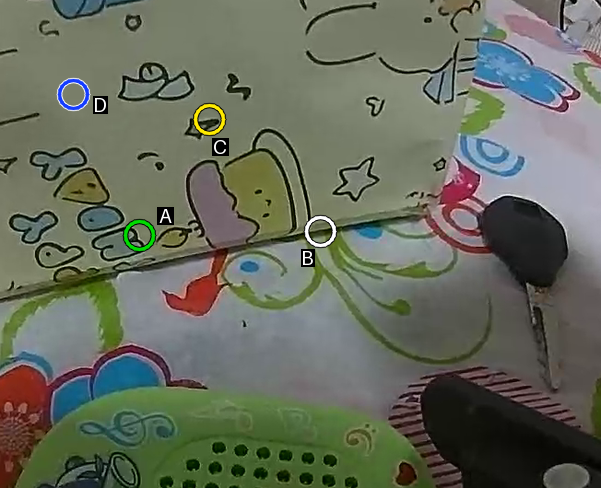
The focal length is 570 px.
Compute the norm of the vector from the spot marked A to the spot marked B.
2.3 inches
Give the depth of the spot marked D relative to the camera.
4.3 inches
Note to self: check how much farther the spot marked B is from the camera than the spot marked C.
1.9 inches
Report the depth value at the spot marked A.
5.6 inches
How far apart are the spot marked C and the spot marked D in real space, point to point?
1.2 inches
